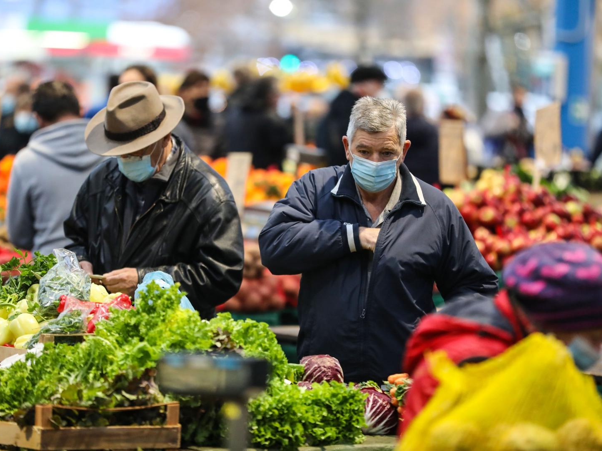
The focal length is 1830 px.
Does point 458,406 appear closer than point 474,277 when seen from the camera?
Yes

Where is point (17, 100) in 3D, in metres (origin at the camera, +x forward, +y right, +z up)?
(25.15, -3.90, 1.73)

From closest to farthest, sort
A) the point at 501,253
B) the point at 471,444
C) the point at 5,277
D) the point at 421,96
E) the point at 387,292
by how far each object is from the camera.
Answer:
the point at 471,444 → the point at 387,292 → the point at 5,277 → the point at 501,253 → the point at 421,96

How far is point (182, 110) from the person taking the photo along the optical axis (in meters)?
9.57

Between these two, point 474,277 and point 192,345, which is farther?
point 474,277

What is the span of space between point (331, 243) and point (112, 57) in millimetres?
58296

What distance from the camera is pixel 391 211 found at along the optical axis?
8.12 meters

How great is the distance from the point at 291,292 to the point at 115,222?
209 inches

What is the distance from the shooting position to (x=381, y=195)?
27.5 ft

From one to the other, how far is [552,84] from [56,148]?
94.6 ft

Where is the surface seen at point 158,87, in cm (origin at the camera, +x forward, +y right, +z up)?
(1598, -124, 120)

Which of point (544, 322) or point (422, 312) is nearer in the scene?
point (544, 322)

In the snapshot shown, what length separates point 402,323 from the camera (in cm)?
798

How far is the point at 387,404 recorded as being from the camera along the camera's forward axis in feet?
24.2

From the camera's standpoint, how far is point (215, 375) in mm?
4228

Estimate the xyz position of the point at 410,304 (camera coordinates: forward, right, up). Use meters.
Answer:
(8.04, 0.48, -0.35)

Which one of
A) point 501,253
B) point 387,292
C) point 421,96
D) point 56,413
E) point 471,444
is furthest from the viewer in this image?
point 421,96

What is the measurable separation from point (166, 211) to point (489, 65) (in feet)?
148

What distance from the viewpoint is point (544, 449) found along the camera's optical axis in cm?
422

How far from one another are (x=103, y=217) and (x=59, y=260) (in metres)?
1.34

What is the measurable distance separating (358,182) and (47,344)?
1969 millimetres

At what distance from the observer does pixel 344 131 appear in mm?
18435

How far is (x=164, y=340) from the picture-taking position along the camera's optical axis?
666 centimetres
